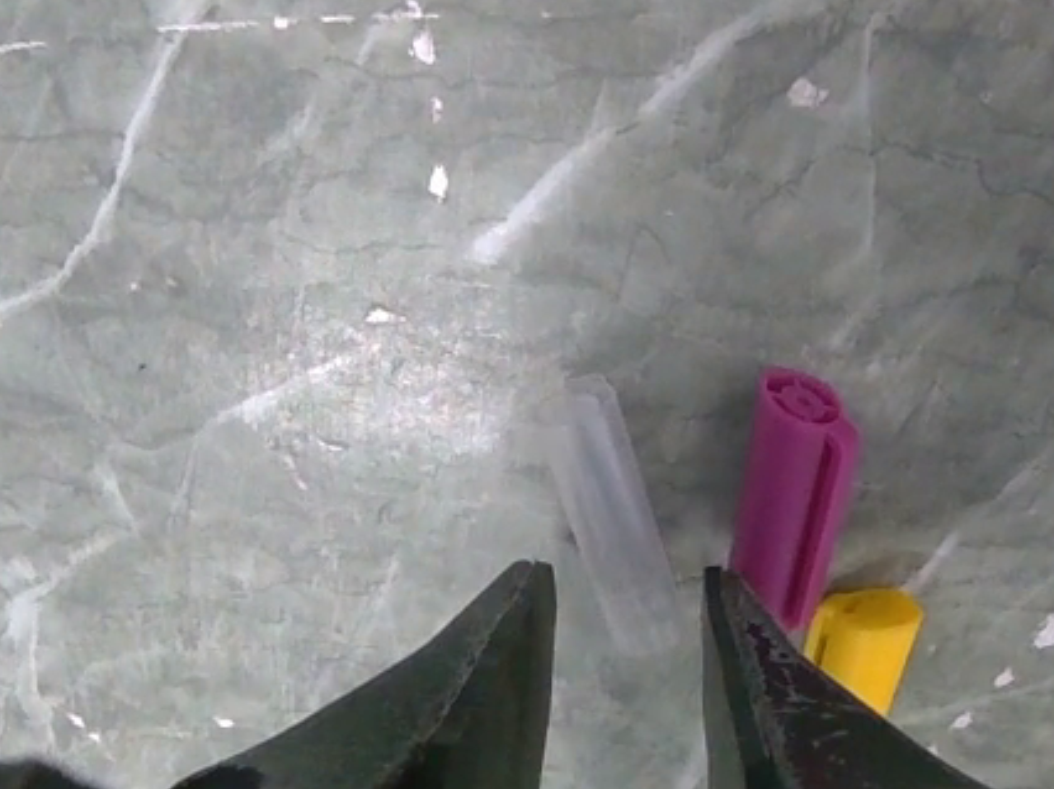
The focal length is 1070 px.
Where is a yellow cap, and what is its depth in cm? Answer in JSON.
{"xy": [862, 636], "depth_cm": 15.3}
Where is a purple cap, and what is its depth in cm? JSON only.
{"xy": [802, 439], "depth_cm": 13.8}
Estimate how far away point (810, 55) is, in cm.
12.5
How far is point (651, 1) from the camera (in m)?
0.123
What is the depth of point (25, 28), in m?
0.128
